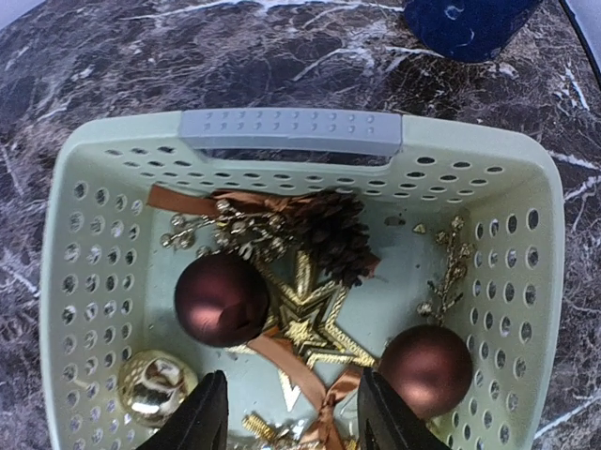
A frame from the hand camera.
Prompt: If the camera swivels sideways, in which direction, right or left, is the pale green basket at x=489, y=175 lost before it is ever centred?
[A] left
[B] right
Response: A

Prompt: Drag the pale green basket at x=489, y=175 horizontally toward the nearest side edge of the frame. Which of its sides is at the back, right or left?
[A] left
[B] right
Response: A

